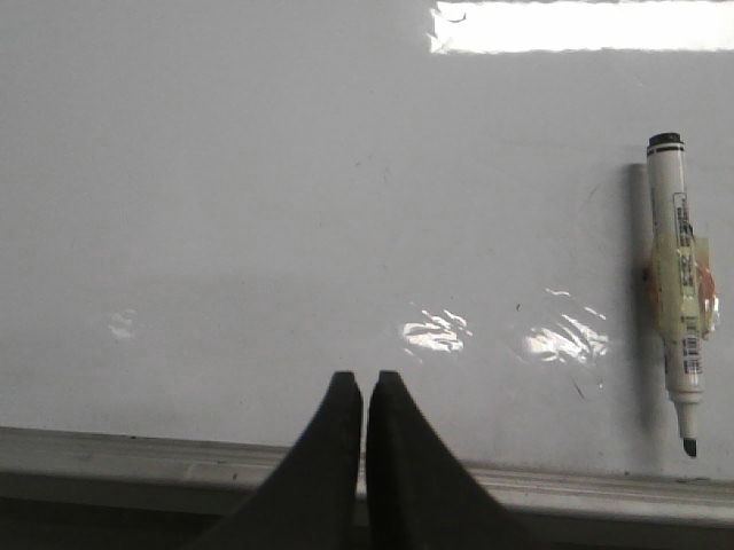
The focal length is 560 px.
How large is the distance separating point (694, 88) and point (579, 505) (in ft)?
0.639

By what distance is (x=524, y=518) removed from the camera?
244 millimetres

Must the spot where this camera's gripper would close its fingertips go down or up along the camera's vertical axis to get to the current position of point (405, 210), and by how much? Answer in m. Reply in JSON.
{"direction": "up", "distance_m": 0.052}

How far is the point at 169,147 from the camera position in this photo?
263 mm

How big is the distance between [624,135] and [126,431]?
26.1 centimetres

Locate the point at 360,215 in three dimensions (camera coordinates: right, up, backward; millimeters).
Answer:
(-3, 17, -260)

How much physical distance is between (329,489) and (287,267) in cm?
19.1

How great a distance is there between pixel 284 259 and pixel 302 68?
90 mm

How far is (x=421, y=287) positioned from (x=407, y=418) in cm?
16.7

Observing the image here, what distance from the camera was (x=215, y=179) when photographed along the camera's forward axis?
10.30 inches

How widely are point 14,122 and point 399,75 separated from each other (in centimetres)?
18.0

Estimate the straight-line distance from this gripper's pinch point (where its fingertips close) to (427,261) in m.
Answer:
0.147

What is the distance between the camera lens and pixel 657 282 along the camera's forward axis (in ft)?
0.813

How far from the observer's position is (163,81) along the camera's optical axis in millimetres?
266

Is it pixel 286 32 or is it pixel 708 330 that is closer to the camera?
pixel 708 330

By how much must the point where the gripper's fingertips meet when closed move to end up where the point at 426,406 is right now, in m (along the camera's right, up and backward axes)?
(0.027, -0.036, -0.137)

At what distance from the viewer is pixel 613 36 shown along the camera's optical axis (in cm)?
26.7

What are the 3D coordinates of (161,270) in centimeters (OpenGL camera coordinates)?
(-9.4, -0.9, -25.9)

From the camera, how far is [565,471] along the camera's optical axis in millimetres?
250

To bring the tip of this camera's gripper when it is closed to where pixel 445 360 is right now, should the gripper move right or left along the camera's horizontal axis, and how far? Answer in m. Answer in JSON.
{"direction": "right", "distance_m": 0.036}

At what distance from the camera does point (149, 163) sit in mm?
263

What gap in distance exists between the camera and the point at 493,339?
0.836ft

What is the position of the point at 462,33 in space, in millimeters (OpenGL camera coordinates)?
(45, 103, -268)
